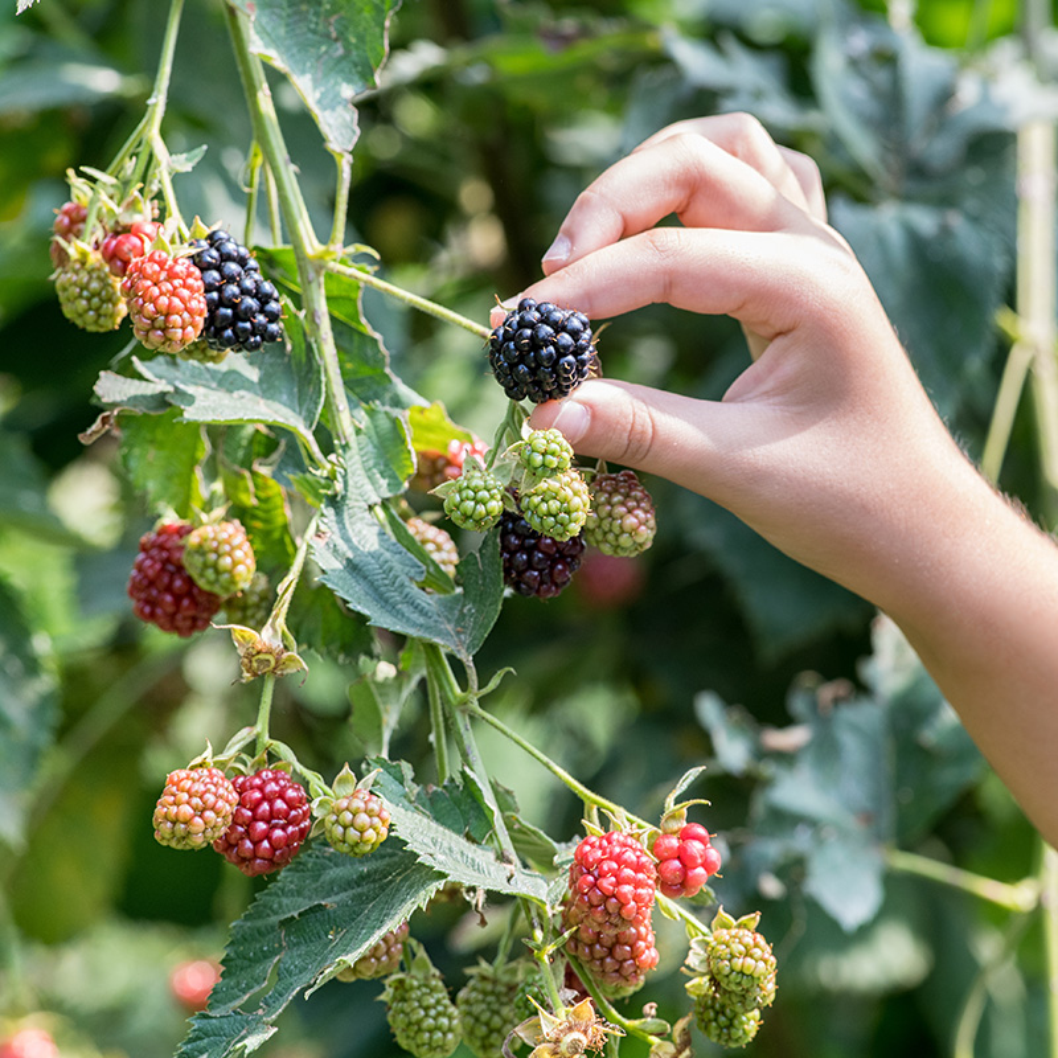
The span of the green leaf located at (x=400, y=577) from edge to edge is 0.043 m.
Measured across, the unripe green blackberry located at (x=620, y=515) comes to 0.015 m.
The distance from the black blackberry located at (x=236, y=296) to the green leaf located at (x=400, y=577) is 0.070 m.
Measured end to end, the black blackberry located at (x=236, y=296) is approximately 0.028 m.
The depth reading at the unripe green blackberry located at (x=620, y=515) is 0.364 m.
